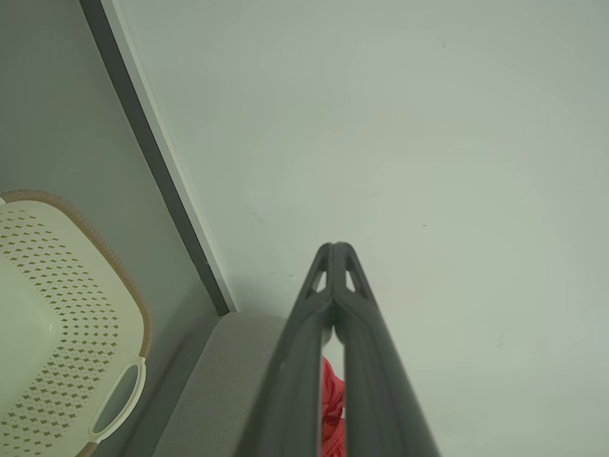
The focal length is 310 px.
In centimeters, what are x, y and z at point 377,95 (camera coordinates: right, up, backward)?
(12.0, 21.6, -49.7)

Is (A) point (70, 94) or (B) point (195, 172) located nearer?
(A) point (70, 94)

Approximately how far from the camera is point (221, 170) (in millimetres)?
653

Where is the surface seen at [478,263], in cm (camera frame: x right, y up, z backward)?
(35.4, -7.0, -59.1)

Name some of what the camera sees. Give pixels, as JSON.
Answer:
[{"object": "basket", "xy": [19, 330]}]

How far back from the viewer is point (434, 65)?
450 millimetres

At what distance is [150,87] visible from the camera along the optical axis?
0.587 metres

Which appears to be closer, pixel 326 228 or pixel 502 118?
pixel 502 118

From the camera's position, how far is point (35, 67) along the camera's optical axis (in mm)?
464

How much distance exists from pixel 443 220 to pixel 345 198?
19.2 cm

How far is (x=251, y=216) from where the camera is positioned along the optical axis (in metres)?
0.686

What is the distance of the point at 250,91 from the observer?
565 mm

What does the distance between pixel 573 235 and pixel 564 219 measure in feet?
0.136

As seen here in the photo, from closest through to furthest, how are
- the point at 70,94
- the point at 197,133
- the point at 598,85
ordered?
1. the point at 598,85
2. the point at 70,94
3. the point at 197,133

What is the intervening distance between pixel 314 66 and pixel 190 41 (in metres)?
0.219

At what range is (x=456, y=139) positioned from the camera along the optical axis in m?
0.491

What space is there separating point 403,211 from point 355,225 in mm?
99

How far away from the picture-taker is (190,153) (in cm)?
64.5
